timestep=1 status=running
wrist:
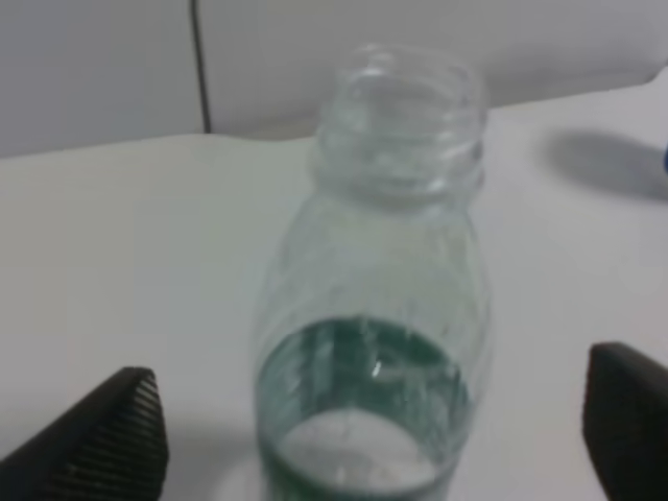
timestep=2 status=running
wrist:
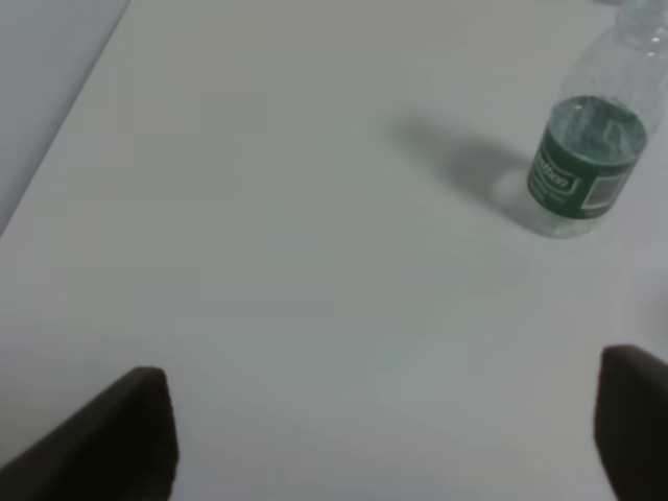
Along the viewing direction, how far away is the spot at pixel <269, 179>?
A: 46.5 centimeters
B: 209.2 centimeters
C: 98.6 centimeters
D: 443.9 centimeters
A
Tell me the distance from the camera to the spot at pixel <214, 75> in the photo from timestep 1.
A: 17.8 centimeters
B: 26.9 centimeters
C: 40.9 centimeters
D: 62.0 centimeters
C
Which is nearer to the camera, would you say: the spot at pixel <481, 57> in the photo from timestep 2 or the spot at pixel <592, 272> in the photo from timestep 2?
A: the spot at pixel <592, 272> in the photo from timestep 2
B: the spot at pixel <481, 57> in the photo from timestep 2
A
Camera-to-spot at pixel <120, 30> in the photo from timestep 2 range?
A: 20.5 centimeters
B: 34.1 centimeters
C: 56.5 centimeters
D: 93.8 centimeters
C
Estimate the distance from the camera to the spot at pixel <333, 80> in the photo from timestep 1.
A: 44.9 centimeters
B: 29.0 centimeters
A
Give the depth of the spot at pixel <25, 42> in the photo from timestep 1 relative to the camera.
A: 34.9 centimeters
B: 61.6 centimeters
A
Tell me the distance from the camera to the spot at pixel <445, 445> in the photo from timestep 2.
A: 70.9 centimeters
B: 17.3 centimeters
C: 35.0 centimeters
C
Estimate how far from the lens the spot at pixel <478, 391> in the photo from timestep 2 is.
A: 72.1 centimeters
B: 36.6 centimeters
B
